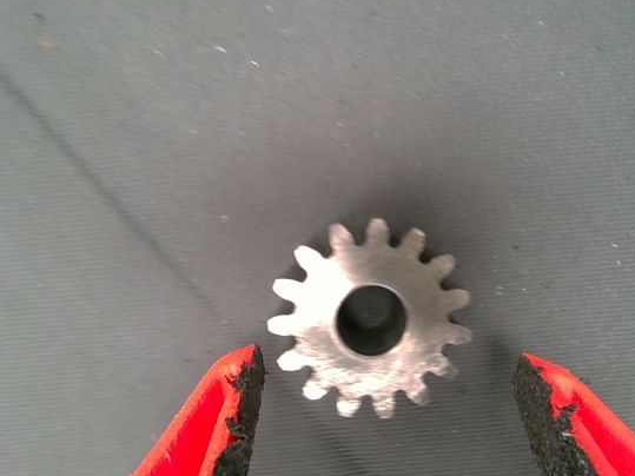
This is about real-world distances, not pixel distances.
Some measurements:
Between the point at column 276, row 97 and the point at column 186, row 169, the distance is 2.8cm.
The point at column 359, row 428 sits 11.3cm from the camera.
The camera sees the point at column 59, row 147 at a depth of 11.4cm.
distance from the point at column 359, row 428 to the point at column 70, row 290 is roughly 8.0cm
